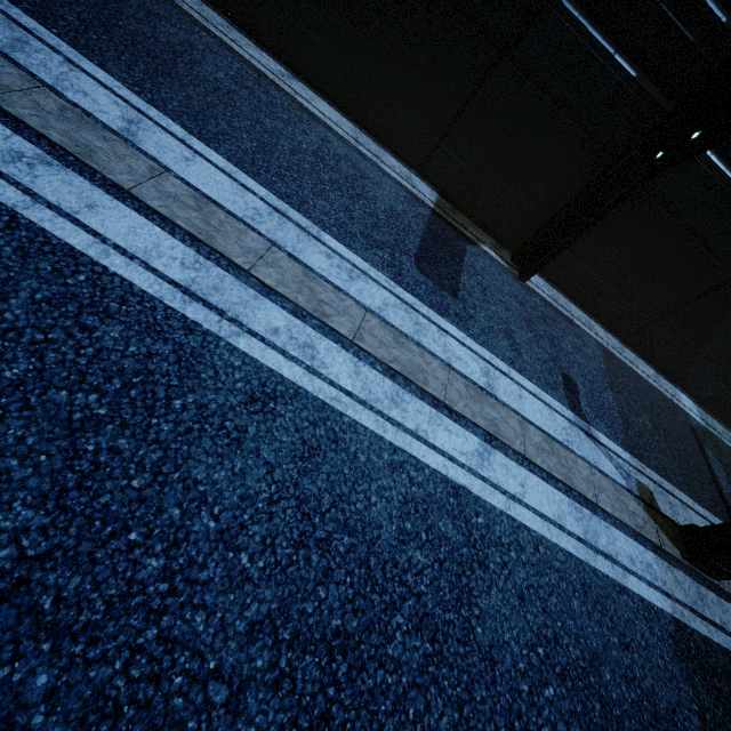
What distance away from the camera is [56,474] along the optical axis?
6.83 feet

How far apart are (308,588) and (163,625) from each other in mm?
858

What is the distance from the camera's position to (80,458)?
2.18 m

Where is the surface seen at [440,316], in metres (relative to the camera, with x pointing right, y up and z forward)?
(1.03, 0.67, 5.02)

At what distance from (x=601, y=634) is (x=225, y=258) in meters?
5.20

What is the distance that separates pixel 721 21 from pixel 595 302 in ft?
14.9

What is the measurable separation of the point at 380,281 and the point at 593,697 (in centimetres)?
461

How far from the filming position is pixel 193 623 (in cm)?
206

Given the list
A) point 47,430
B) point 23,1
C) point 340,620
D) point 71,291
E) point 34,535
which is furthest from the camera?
point 23,1

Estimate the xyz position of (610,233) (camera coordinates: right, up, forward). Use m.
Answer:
(4.73, 2.55, 7.06)

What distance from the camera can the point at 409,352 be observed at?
4246 millimetres

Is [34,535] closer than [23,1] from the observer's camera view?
Yes

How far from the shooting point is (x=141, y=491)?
2.25m

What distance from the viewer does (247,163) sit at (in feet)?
14.9

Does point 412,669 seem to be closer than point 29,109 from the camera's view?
Yes

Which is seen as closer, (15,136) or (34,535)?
(34,535)

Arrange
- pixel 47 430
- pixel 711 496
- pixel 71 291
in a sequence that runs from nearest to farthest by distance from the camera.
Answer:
pixel 47 430
pixel 71 291
pixel 711 496

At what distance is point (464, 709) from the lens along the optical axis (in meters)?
2.57

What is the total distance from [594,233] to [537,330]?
8.38ft

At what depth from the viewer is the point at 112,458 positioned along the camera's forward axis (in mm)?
2258

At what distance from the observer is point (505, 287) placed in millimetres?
6664

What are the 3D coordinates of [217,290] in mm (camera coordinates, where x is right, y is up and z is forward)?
(-1342, 679, 3316)

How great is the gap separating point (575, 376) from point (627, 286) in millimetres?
2990
